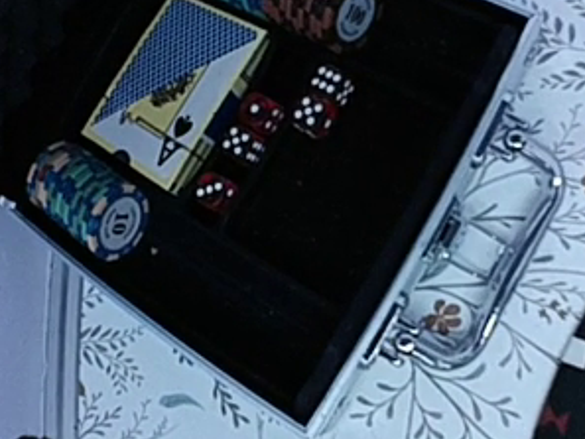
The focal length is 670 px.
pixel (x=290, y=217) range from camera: 0.314 m
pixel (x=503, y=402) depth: 0.273 m
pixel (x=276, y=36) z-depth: 0.318 m
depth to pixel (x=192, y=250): 0.325 m
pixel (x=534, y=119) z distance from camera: 0.287 m
